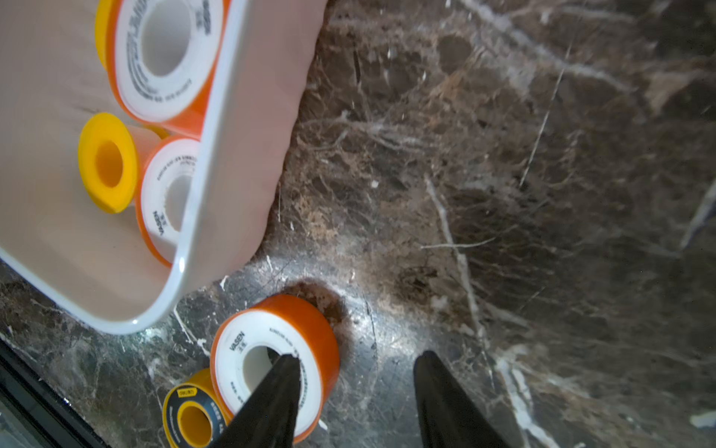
Q: With a barrier placed midway between the sealing tape spool at (284, 325) and the orange-white spool at (162, 36), which side of it in the image, left or right, would the arm reach to grab the sealing tape spool at (284, 325)?
A: Right
Q: Which side of the orange-white spool at (162, 36), left or right, should a spoon go if it must sit between the orange-white spool at (162, 36) and the sealing tape spool at (284, 325) in the picture?
A: Right
Q: If something struck the white storage box at (75, 249) on its left as seen in the photo, would the white storage box at (75, 249) move toward the edge or the middle of the frame?
A: The middle
